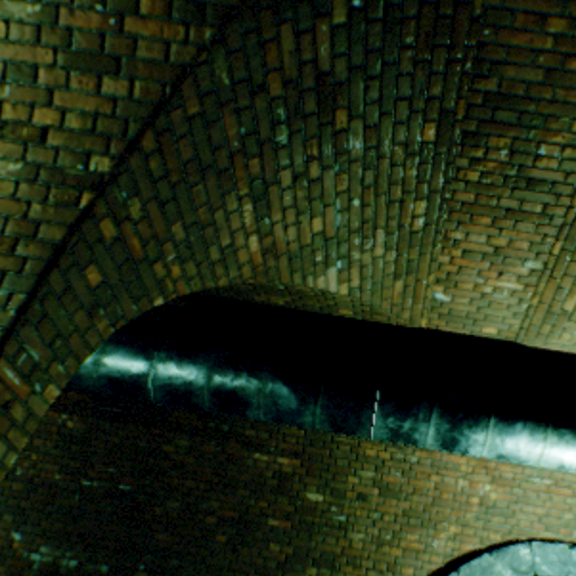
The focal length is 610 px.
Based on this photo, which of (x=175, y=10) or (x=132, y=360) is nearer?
(x=175, y=10)

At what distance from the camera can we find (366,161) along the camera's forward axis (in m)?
4.02

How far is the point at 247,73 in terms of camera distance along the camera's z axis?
3.33 metres

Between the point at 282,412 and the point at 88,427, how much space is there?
10.4 ft

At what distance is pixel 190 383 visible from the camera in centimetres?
552

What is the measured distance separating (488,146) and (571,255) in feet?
3.64

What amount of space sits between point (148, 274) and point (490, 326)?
9.87 ft

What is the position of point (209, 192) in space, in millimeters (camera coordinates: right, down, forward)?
(-415, -516, 3684)

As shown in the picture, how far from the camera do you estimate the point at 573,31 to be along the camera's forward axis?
3225 mm

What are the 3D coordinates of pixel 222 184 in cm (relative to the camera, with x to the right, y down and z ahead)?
(-34, -56, 371)

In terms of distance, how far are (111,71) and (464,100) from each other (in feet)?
6.28

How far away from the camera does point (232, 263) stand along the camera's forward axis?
417cm

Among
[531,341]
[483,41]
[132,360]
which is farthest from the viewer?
[132,360]

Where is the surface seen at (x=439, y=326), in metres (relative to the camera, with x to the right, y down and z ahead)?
(1.38, 0.35, 5.40)

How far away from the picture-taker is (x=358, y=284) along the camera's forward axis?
4936 mm

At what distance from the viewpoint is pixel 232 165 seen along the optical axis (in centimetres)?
366

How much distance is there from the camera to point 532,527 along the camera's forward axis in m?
6.36

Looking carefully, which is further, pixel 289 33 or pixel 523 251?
pixel 523 251

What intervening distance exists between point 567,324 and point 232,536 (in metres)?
4.51

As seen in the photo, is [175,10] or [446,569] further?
[446,569]

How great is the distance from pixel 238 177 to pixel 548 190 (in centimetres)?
201

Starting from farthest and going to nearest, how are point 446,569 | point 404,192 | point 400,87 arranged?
point 446,569 → point 404,192 → point 400,87

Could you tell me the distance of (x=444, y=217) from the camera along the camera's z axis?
4412 mm
